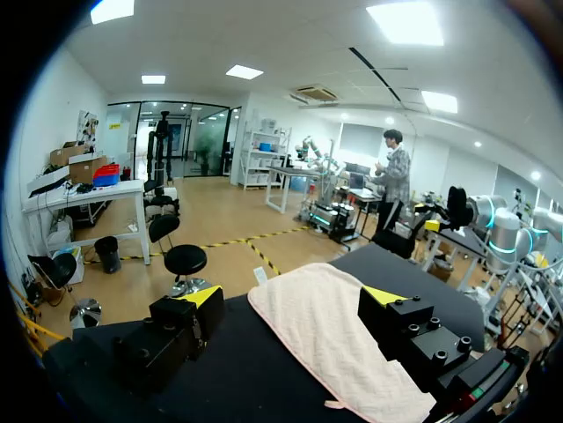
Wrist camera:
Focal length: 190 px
Prompt: Order the surface at (314, 122) and the towel at (325, 330) by distance to the camera: which is closest?
Response: towel at (325, 330)

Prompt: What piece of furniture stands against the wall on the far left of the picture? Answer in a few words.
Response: A white table

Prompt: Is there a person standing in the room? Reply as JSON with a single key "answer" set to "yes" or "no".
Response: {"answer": "yes"}

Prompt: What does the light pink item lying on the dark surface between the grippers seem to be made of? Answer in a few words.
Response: Soft fabric

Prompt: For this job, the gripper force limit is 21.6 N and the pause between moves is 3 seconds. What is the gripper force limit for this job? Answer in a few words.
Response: 21.6 N

